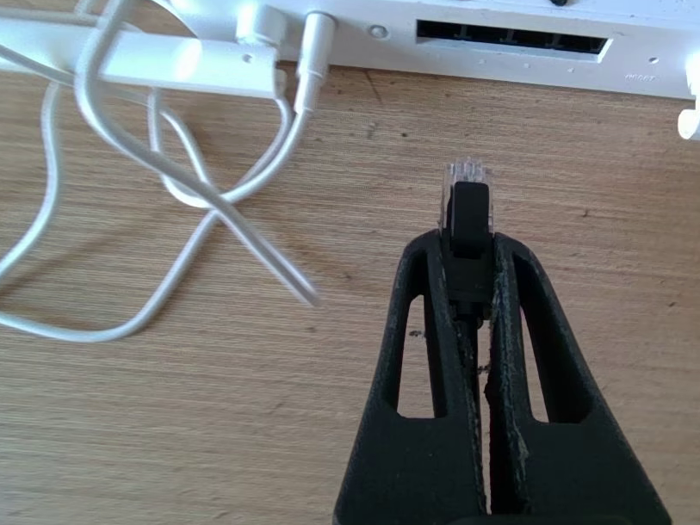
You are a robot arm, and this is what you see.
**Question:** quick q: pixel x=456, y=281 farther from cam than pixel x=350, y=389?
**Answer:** No.

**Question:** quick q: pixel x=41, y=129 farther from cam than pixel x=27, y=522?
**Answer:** Yes.

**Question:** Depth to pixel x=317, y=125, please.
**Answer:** 17.7 cm.

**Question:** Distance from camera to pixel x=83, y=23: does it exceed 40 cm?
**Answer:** No.

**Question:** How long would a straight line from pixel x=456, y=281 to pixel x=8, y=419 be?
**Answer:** 13.2 cm.

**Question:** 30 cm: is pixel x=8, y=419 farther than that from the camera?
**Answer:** No.

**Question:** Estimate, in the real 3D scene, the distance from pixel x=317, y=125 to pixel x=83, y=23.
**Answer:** 7.0 cm.

